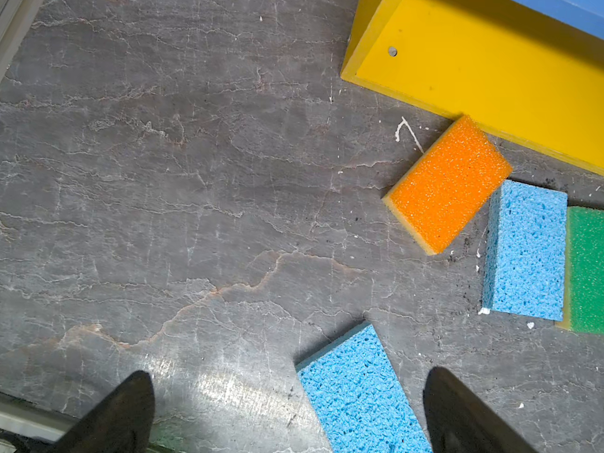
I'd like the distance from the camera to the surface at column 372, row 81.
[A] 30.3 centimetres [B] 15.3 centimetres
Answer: A
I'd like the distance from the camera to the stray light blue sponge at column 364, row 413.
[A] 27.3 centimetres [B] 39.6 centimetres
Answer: A
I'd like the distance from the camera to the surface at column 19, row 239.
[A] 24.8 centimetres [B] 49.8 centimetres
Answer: A
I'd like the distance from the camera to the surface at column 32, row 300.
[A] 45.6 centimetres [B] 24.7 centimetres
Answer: B
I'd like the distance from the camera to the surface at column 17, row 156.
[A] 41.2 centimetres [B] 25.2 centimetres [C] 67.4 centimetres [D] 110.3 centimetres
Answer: B
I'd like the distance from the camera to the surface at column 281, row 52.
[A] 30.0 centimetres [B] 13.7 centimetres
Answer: A
